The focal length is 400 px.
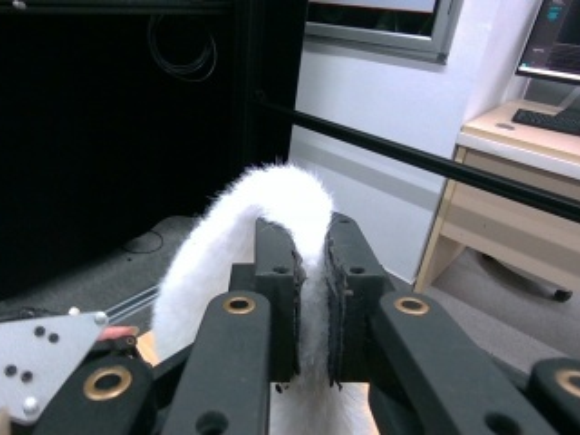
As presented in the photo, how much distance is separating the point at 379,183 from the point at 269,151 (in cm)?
44.8

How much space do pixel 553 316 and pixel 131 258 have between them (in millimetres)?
1785

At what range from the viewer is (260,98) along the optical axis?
1.413m

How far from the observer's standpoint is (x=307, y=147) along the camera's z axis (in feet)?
5.644

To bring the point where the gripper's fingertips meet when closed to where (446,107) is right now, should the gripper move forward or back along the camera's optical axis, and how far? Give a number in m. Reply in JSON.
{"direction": "forward", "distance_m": 1.146}

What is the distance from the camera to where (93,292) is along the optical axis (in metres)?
1.551

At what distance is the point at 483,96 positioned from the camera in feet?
4.270

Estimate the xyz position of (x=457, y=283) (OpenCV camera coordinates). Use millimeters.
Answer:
(721, 286, 1735)

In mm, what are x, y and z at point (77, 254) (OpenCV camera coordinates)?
(-854, 149, 1531)

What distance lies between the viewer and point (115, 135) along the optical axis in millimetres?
1413

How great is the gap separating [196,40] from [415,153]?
89.7cm

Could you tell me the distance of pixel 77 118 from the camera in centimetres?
127.7

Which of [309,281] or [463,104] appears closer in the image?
[309,281]

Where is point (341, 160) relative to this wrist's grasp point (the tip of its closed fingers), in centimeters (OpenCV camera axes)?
(20.6, -24.0, 151.2)

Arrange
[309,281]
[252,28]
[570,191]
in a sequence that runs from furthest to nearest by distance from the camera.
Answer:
[252,28]
[570,191]
[309,281]

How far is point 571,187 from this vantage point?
1.136m

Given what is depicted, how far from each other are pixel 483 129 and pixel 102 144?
4.210 feet

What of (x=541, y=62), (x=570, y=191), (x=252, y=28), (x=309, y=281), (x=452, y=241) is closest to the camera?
(x=309, y=281)

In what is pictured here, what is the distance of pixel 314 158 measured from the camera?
5.634 feet

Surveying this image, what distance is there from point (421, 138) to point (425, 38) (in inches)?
12.16

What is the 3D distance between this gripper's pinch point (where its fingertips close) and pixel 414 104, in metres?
1.328

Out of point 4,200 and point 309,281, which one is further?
point 4,200

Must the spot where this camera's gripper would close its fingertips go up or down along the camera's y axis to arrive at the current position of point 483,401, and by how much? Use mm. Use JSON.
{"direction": "down", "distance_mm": 17}

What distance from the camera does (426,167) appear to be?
1083mm

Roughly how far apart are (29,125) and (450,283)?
169.5 cm

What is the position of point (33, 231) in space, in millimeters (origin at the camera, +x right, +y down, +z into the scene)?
(-912, 48, 1347)

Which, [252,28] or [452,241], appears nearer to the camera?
[252,28]
